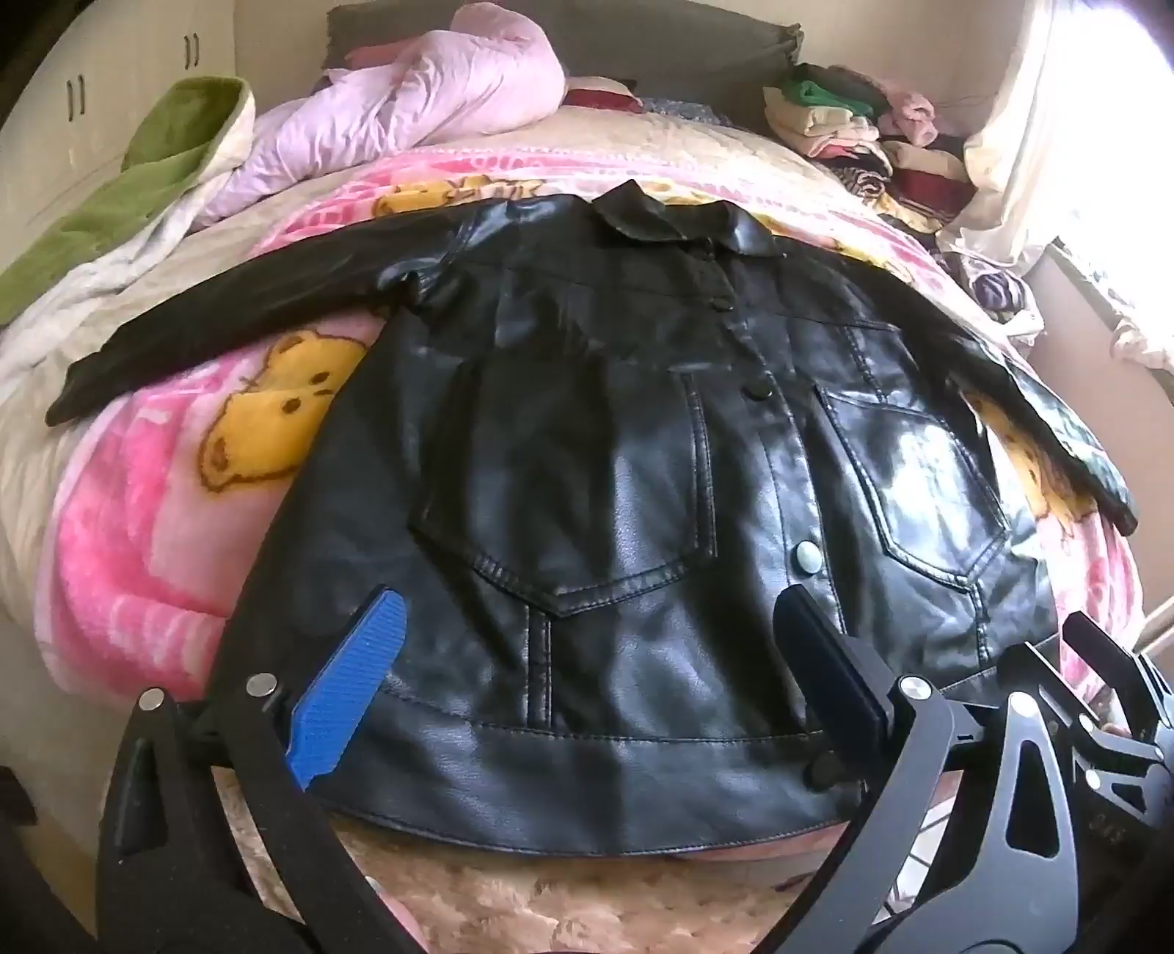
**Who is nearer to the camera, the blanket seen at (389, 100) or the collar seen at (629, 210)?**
The nearer one is the collar.

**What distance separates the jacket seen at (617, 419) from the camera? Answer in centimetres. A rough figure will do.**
Approximately 22 cm.

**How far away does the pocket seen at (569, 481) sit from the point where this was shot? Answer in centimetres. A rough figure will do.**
20 cm from the camera.

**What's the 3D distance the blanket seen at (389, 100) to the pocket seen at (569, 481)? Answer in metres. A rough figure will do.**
roughly 0.92 m

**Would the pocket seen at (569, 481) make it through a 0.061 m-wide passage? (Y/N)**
N

